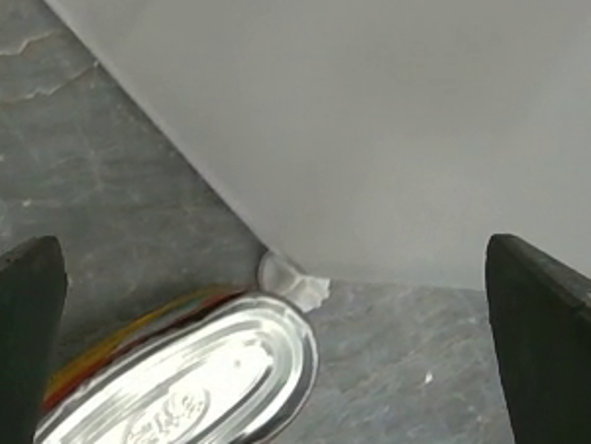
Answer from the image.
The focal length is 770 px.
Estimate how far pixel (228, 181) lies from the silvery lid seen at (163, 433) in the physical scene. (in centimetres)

Close to 10.6 cm.

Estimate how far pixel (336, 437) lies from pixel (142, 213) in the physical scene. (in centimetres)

Close to 14.6 cm.

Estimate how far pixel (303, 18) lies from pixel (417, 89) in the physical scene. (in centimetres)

Close to 3.6 cm.

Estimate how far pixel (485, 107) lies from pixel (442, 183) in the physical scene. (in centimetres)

Close to 4.2 cm.

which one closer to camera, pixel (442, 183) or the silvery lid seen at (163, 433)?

Looks like pixel (442, 183).

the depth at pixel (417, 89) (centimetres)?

About 18.5 cm from the camera.

